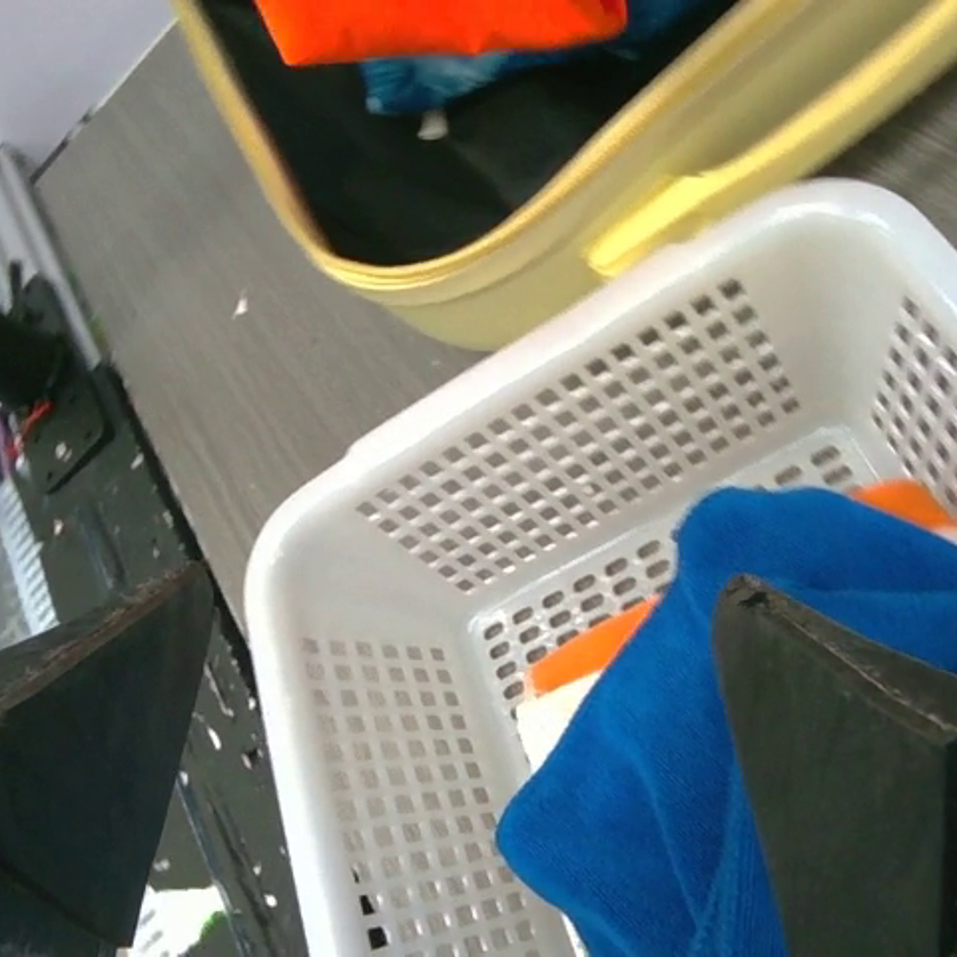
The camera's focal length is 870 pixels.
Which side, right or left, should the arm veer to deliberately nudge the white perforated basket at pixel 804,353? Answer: Right.
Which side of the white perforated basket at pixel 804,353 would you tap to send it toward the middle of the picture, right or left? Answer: Right.
